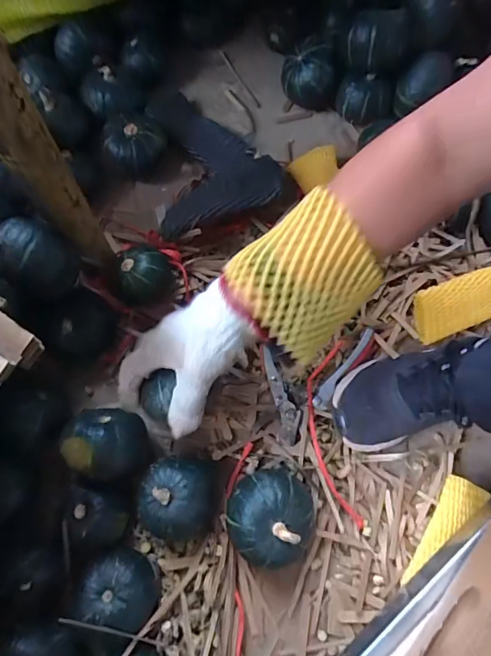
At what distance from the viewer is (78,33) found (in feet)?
1.836

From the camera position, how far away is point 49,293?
42.8 centimetres

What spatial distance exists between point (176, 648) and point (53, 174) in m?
0.455

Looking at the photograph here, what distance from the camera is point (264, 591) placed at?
0.431 m

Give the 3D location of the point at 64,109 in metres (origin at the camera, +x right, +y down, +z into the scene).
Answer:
(-0.237, -0.285, 0.533)

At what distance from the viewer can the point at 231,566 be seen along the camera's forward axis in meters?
0.433

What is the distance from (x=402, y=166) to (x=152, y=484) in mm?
364

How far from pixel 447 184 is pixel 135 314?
0.357 m

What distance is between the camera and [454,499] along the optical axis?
417 millimetres

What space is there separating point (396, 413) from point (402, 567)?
0.160m

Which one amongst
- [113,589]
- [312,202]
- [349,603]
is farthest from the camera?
[349,603]

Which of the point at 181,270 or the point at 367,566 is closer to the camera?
the point at 367,566

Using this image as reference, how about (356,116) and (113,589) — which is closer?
(113,589)

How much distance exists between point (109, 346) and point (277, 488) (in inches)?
9.90

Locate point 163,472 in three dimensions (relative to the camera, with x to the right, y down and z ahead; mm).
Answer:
(-85, 148, 418)

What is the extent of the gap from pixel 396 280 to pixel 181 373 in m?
0.321

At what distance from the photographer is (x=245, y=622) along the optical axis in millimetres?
420

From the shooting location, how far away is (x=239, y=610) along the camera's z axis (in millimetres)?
415

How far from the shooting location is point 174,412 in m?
0.361

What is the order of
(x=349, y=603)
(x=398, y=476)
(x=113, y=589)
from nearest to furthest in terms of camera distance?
(x=113, y=589) < (x=349, y=603) < (x=398, y=476)

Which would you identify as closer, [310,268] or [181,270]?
[310,268]

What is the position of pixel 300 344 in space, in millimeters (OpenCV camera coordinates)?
(49, 14, 363)

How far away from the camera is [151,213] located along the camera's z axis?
0.557 meters
